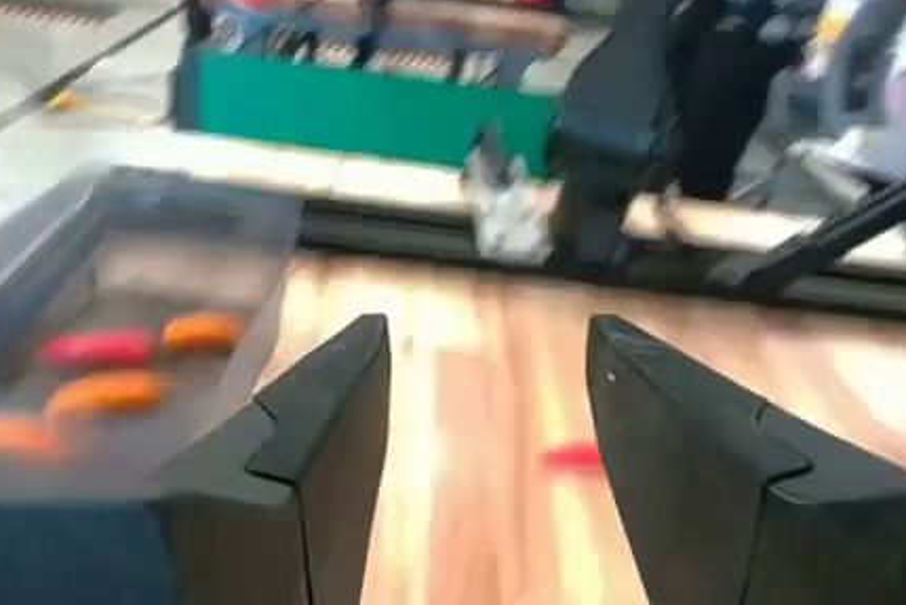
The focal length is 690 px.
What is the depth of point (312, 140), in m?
1.437
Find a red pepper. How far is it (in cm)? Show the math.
Pixel: (100, 348)
Edges: (43, 347), (152, 347)
Apparent span = 152 - 43 = 109 px
Physical span ≈ 6.1 cm
Distance = focal length · physical span / apparent span = 690 · 6.1 / 109 = 38.6 cm
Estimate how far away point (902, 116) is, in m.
2.796
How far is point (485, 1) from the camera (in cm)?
153.8
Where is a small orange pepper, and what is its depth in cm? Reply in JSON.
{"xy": [123, 391], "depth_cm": 35.2}
